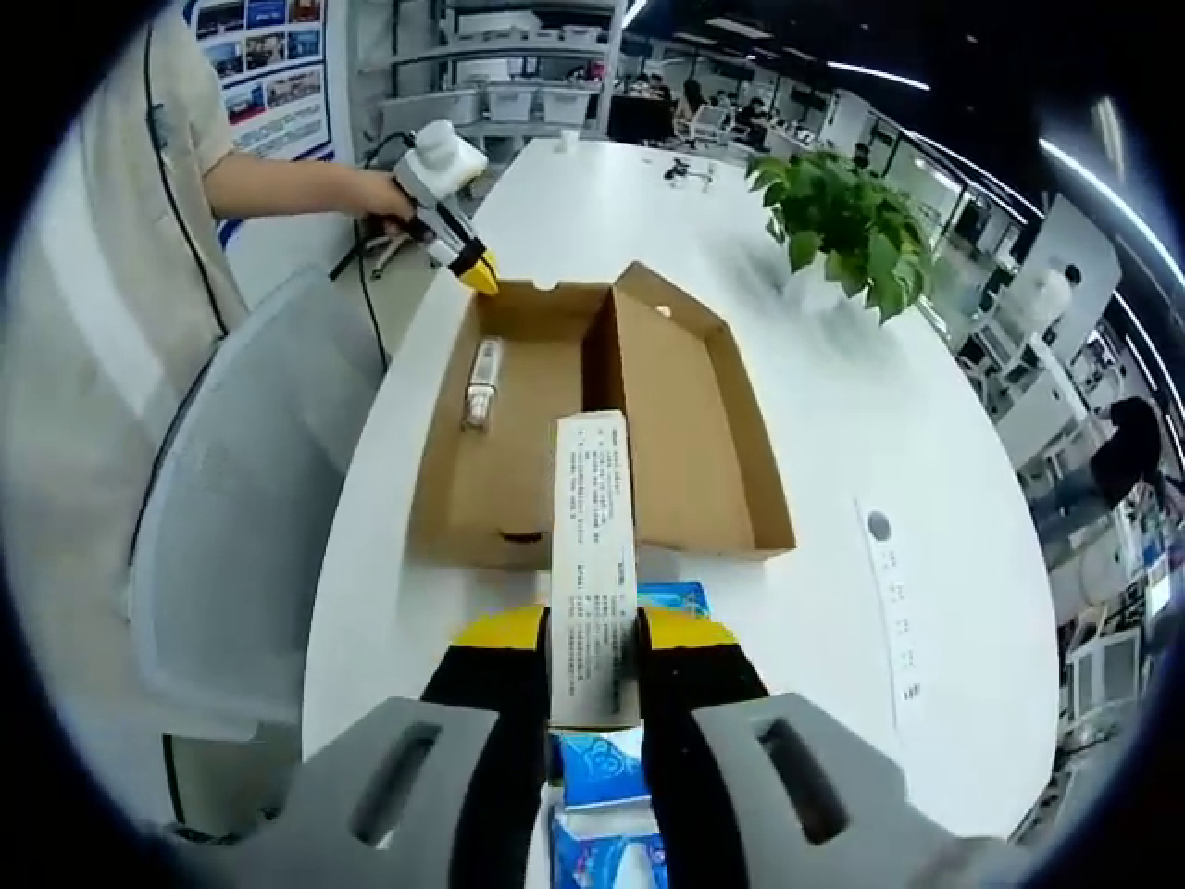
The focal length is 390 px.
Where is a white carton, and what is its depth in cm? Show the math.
Location: (593, 556)
Edges: (551, 570), (636, 569)
Size in the image = √((636 - 551)² + (570 - 569)²) = 85 px
Physical size ≈ 2.8 cm
Depth = focal length · physical size / size in the image = 390 · 2.8 / 85 = 12.8 cm
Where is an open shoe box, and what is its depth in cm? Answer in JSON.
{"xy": [695, 417], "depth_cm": 37.7}
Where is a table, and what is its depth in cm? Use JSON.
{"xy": [834, 425], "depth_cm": 45.7}
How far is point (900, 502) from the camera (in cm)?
39.3
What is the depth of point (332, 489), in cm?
36.0
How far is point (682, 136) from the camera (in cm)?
373.3
